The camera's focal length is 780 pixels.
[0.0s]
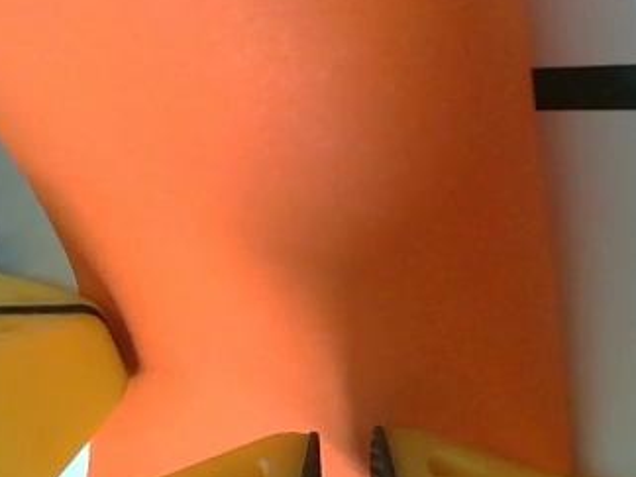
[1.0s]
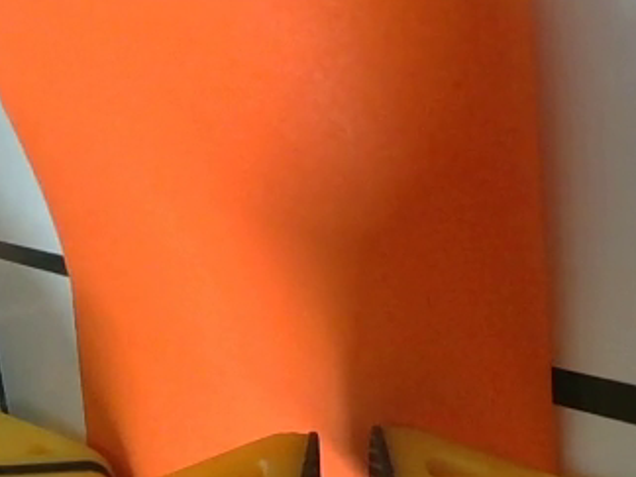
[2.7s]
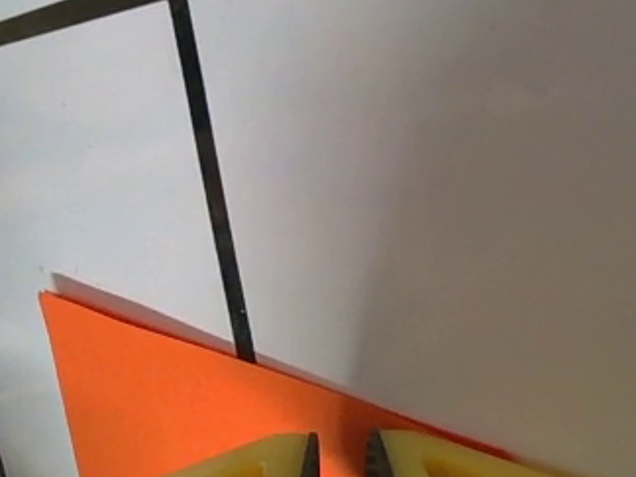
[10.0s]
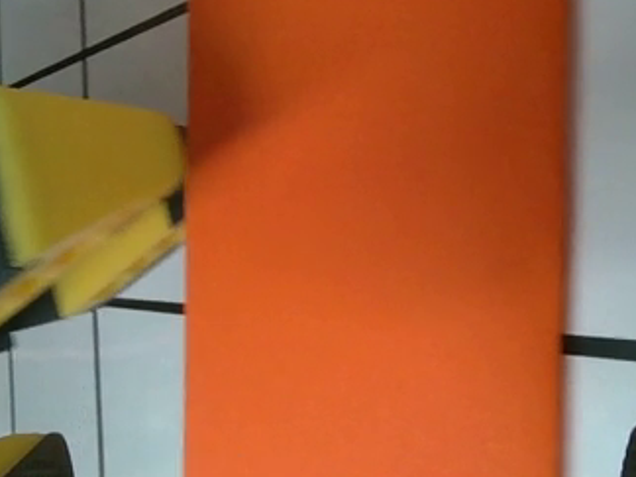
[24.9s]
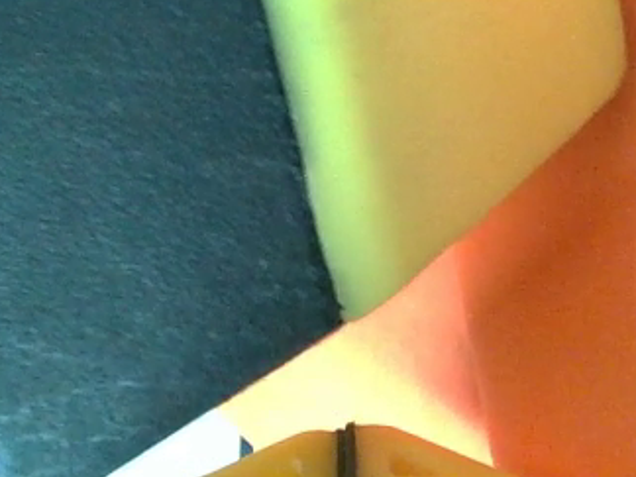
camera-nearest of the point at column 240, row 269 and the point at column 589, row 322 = point at column 240, row 269
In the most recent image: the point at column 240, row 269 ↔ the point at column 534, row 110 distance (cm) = 2.8
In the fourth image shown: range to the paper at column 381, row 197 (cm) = 18.1
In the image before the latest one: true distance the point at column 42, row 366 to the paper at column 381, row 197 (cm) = 23.8
